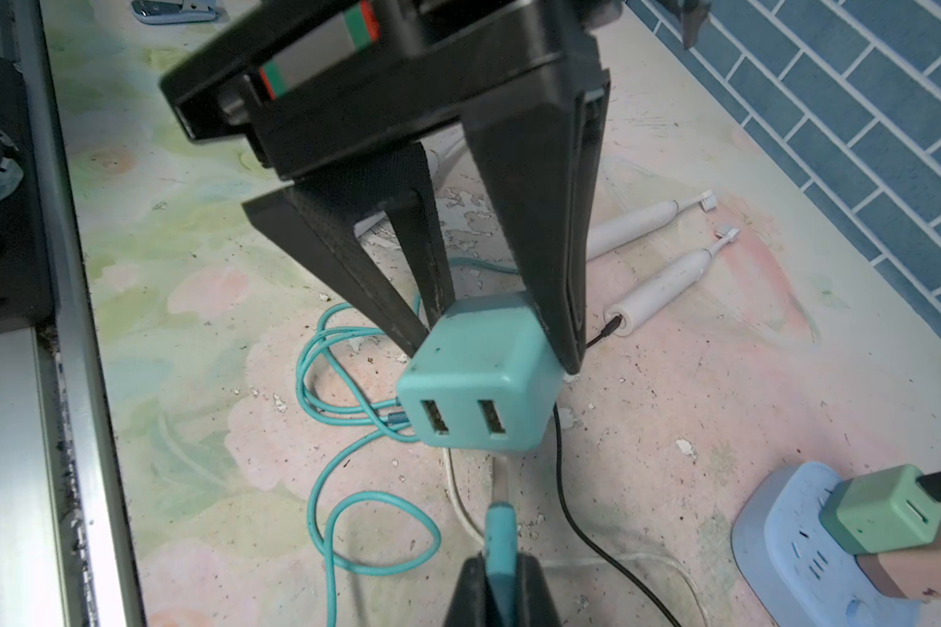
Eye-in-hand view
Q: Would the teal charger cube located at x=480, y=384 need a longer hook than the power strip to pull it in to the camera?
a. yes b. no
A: b.
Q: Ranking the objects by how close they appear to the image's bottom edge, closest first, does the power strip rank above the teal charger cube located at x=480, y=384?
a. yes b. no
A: a.
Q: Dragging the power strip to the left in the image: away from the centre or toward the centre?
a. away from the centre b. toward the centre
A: b.
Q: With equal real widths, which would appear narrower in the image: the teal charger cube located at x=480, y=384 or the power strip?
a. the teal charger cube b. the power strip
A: b.
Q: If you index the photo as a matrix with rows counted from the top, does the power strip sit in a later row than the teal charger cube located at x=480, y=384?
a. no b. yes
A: b.
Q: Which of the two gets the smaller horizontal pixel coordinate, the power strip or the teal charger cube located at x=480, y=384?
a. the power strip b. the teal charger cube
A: b.
